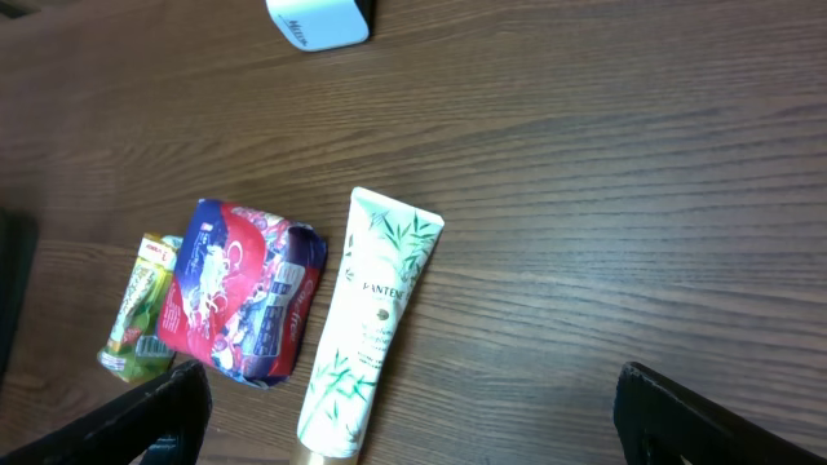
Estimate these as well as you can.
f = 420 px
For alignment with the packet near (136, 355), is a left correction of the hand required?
yep

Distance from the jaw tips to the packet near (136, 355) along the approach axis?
around 22.4 cm

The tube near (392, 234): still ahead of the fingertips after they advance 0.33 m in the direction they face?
nope

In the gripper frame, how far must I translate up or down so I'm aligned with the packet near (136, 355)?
down 19.0 cm

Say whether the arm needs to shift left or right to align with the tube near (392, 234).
left

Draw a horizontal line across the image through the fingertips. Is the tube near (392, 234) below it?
nope

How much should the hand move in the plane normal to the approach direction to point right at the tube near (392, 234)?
left 1.4 cm; down 5.7 cm

